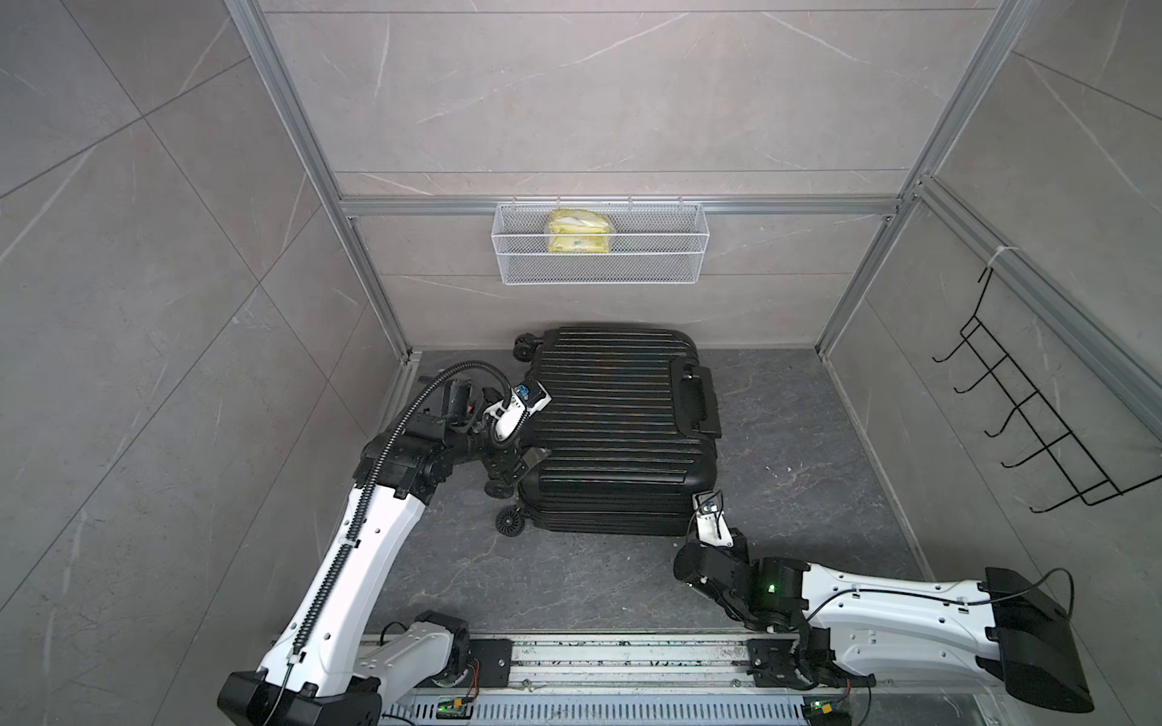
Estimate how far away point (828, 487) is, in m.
0.971
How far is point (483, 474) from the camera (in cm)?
64.0
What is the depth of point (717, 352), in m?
1.224
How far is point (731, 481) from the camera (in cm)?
97.9
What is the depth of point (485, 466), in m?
0.637
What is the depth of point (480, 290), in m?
1.118
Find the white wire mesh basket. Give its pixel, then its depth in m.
(557, 244), 0.881 m
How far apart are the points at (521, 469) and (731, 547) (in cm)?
36.8
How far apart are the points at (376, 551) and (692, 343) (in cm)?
73.6
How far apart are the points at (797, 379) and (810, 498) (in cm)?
35.0
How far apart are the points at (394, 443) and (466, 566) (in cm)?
50.7
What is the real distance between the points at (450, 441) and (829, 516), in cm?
79.9
